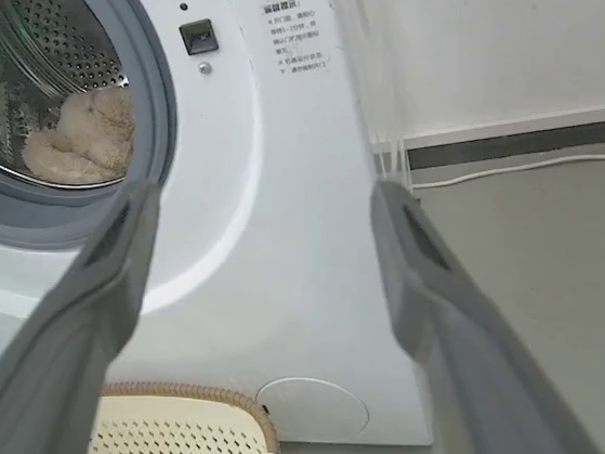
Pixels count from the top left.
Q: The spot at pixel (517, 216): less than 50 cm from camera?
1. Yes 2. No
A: 2
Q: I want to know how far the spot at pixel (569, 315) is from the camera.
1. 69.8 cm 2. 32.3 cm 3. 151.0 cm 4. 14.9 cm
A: 1
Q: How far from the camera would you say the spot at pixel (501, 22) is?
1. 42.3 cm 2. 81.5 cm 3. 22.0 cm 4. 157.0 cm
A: 2
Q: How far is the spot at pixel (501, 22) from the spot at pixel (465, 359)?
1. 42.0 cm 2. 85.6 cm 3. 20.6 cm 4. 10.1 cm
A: 2
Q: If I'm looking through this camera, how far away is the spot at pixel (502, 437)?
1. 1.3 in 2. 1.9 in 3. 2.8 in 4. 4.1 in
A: 3
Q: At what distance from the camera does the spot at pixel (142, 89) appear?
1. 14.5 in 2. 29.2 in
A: 1
